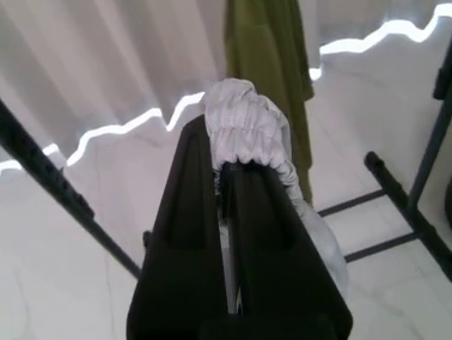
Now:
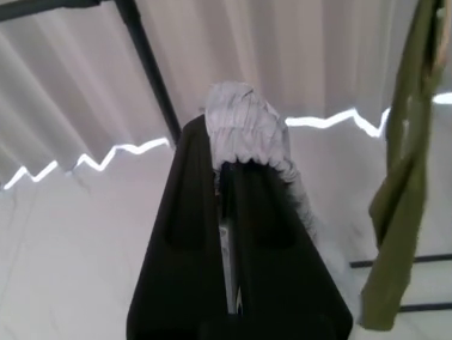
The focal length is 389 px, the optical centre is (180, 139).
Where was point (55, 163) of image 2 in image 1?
out of view
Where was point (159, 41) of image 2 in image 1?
[10, 23]
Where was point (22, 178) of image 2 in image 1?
out of view
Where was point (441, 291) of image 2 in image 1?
[367, 236]
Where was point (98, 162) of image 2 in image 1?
out of view
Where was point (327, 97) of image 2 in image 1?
[217, 64]
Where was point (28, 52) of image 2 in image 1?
out of view
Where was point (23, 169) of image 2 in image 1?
out of view
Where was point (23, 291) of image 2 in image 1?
out of view
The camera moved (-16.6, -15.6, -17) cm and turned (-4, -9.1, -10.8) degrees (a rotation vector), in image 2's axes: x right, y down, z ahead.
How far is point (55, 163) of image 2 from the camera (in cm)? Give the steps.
Match in image 1: out of view, so can't triangulate
Depth by eye ≈ 182.8 cm
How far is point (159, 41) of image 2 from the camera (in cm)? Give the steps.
Match in image 1: (10, 23)
Lens distortion: small
With the camera's turn undone = (10, 23) rotated by (4, 9.1, 10.8) degrees = (102, -24)
Shift in y = -24 − 41 = -65 px
Pixels from centre = -24 − 139 = -163 px
Depth = (focal length × move down − pixels from centre × move ahead) ÷ shift = (389 × (-15.6) − (-163) × (-17)) ÷ (-65) = (-6068.4 − 2771) ÷ (-65) = -8839.4 ÷ (-65) = 136.0 cm
